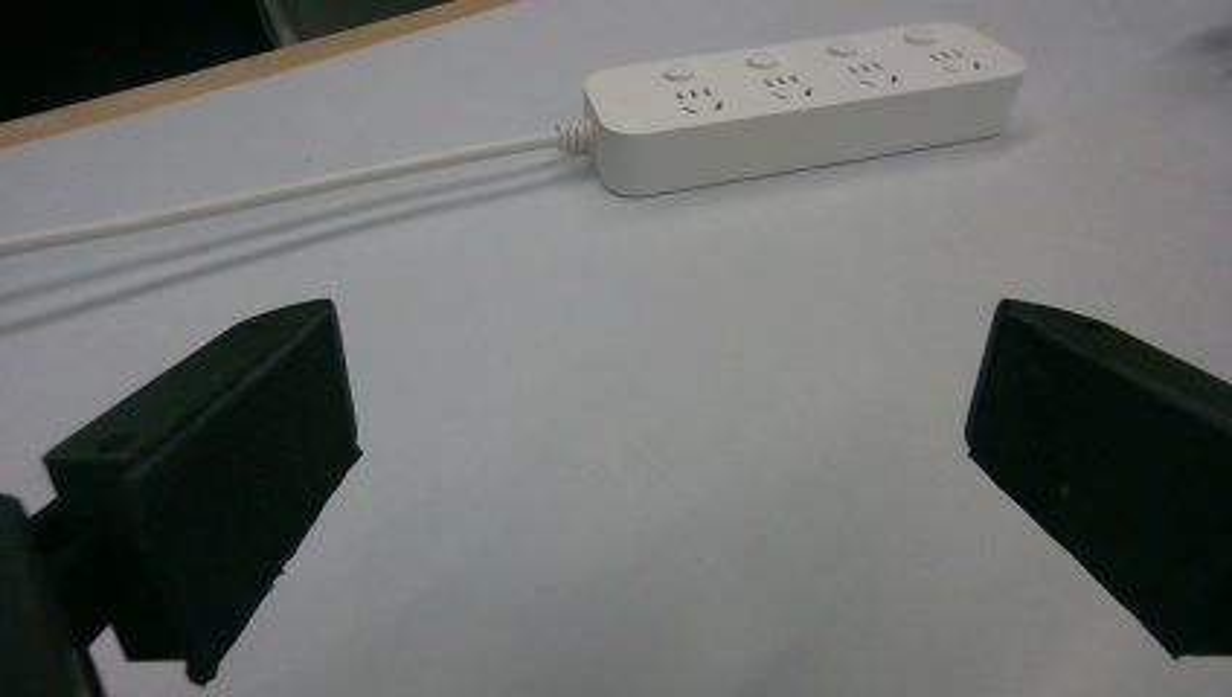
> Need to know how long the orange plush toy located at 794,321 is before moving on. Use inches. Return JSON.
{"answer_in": null}
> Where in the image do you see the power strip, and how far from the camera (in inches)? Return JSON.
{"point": [800, 100], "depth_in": 11.0}
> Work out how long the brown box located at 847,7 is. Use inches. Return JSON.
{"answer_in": null}
